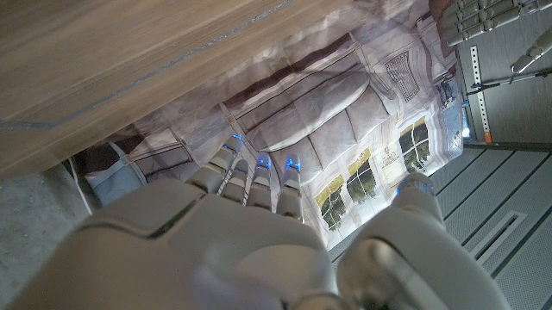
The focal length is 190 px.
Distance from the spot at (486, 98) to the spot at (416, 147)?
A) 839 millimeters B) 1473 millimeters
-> B
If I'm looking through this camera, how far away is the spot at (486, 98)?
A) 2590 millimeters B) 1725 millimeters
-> B
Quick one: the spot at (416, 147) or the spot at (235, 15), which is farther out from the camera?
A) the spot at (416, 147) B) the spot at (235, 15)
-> A
